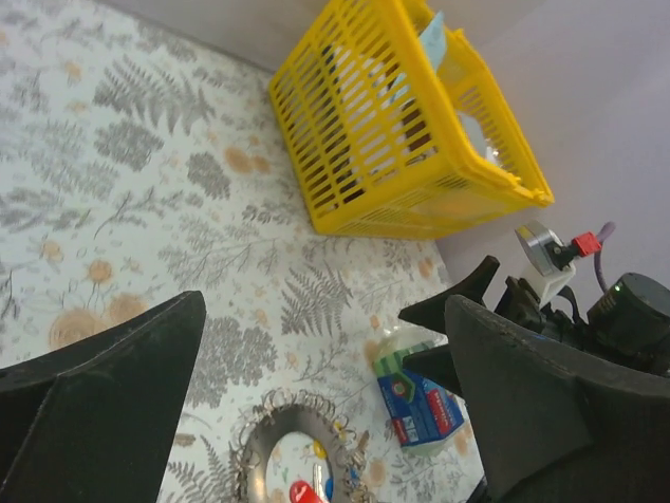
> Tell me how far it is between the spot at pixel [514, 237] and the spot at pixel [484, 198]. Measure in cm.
28.8 centimetres
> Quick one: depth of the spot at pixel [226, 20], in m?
0.559 metres
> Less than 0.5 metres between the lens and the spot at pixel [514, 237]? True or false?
false
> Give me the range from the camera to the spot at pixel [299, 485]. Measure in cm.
38.6 centimetres
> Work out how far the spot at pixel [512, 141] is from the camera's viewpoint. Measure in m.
0.787 metres
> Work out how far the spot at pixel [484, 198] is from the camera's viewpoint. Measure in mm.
598 millimetres
